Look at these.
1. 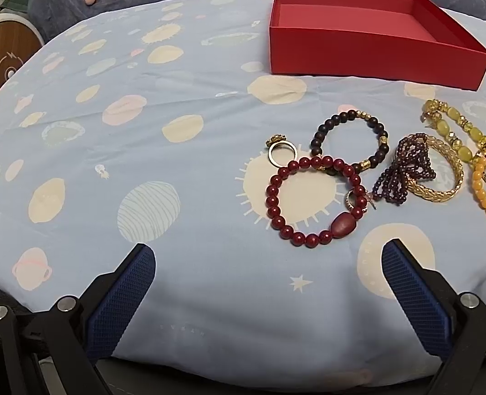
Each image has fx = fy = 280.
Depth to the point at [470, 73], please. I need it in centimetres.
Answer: 19.7
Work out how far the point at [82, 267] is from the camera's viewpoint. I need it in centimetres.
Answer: 15.9
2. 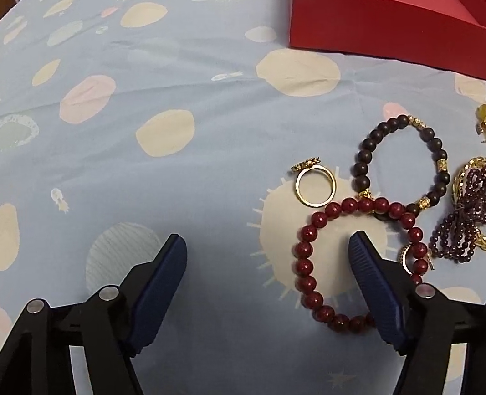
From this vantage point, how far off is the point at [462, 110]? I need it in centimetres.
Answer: 14.5
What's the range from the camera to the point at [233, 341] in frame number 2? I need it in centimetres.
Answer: 10.7
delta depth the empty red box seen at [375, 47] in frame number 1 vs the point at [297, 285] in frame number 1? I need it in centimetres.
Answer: 6.5
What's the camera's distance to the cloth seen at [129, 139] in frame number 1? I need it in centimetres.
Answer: 22.2
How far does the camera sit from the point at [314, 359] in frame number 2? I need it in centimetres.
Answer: 10.1
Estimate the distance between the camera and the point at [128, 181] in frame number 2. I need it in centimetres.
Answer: 14.0
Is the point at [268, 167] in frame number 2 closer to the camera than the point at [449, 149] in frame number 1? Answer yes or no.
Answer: Yes
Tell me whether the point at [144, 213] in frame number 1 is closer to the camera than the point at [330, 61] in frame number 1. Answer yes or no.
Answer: Yes
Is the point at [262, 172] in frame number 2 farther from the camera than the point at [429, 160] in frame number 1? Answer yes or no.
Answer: No
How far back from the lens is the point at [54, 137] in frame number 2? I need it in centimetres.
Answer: 15.8
